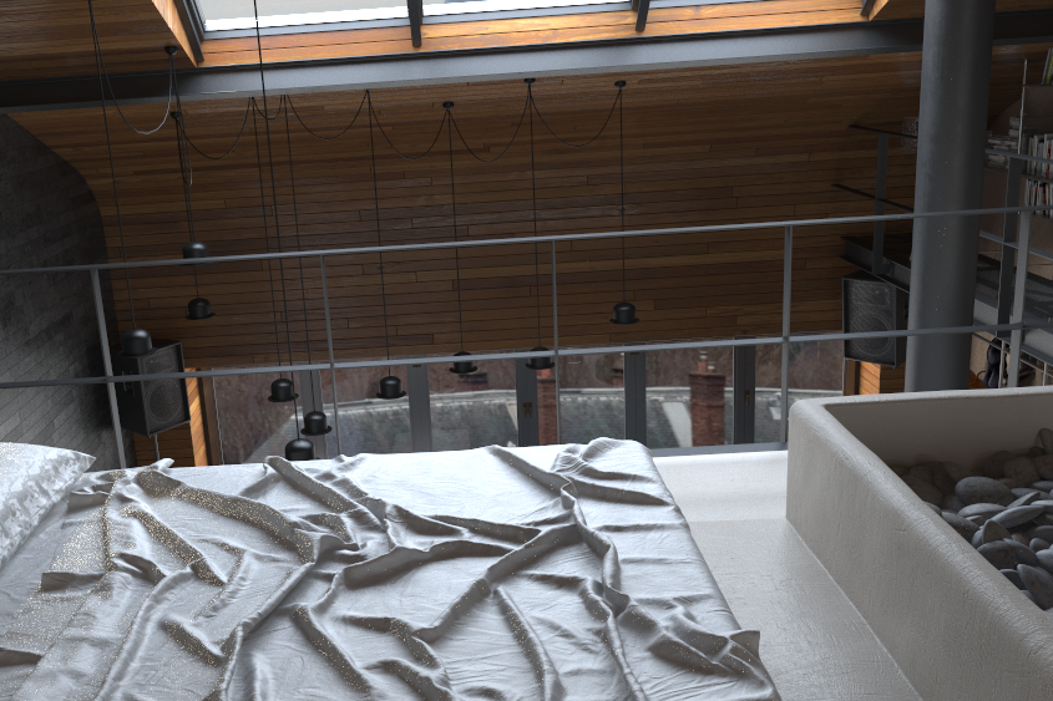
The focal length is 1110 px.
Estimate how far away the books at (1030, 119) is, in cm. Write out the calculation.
Endpoints: (1010, 121), (1052, 118)
True span ≈ 28.9 cm
Span in pixels = √((1052 − 1010)² + (121 − 118)²) = 42 px
Distance from the camera = focal length × true span ÷ span in pixels = 1110 × 28.9 ÷ 42 = 763.8 cm
